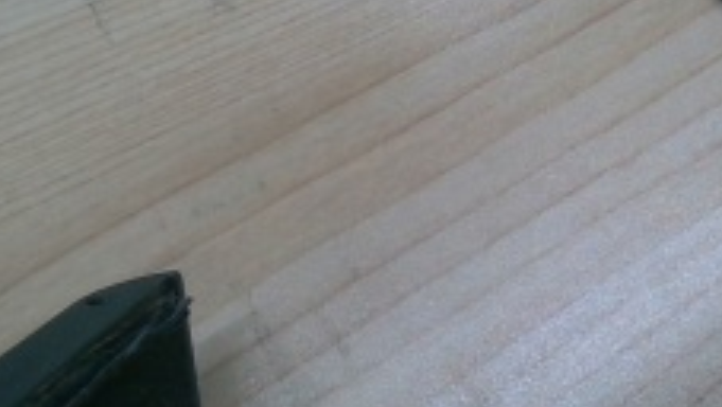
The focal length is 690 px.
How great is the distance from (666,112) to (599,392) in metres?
0.052

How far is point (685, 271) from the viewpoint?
0.102 m

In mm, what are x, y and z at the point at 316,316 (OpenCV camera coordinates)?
(-7, 17, 107)

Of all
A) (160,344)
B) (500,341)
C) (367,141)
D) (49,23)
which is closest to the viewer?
(160,344)

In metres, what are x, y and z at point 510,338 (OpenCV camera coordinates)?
(0.023, 0.020, 0.101)

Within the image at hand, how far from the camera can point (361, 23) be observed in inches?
5.35

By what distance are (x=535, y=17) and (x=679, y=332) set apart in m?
0.066

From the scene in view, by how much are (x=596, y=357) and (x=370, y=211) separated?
4.3 cm

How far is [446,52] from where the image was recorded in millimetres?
130

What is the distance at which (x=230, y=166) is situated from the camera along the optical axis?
0.123 metres

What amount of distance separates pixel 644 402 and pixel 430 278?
0.037 metres

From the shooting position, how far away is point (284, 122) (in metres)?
0.127

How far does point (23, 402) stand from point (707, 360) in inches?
3.39

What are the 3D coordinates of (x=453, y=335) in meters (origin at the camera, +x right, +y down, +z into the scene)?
(0.014, 0.020, 0.103)

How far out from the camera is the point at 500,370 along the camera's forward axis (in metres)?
0.099

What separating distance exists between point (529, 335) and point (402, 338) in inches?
0.76

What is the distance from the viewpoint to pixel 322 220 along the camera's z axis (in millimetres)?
115

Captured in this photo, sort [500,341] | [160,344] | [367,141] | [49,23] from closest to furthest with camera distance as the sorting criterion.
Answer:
[160,344] < [500,341] < [367,141] < [49,23]

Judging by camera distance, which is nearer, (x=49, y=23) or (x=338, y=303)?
(x=338, y=303)

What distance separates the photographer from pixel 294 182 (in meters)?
0.120

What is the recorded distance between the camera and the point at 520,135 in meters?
0.118

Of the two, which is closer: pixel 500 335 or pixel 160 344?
pixel 160 344

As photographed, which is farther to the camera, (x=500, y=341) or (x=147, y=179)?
(x=147, y=179)
